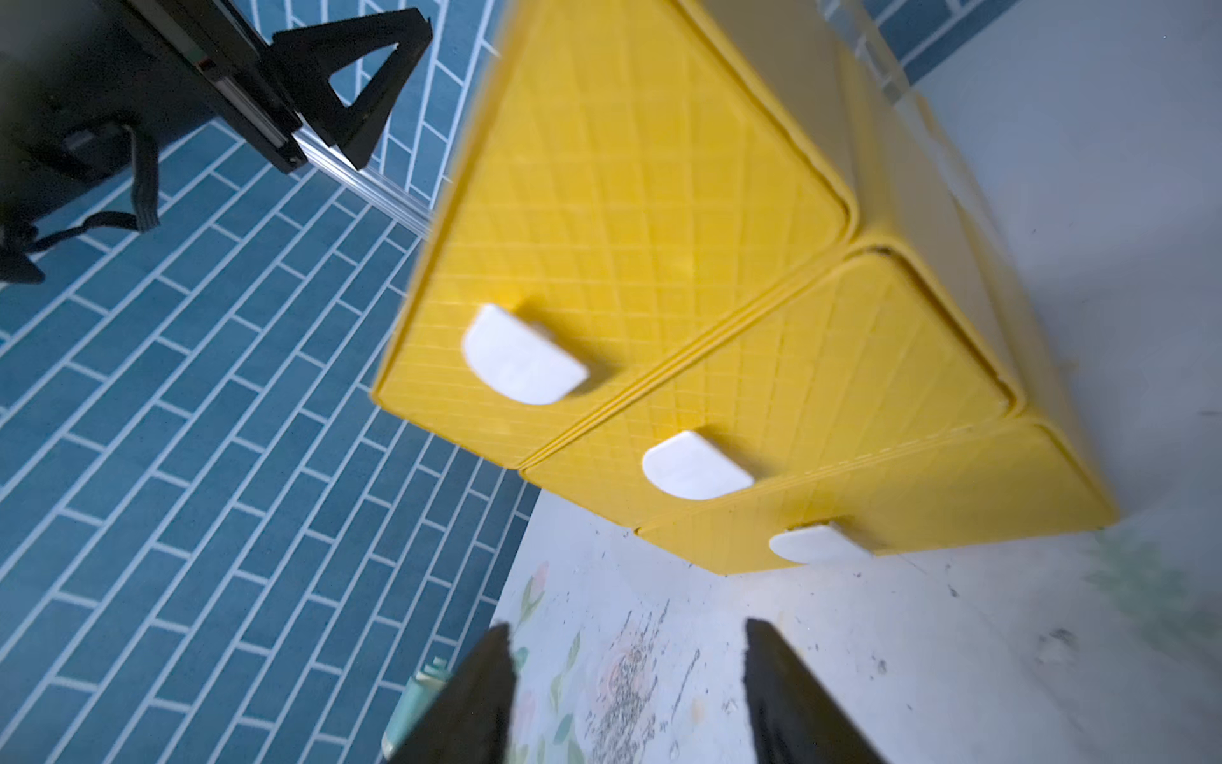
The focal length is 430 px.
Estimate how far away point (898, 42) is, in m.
0.382
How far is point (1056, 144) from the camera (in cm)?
23.6
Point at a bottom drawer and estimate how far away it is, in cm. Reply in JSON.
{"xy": [995, 484], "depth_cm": 14.2}
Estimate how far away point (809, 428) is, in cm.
13.8
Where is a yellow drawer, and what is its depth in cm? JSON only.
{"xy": [651, 189], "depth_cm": 9.1}
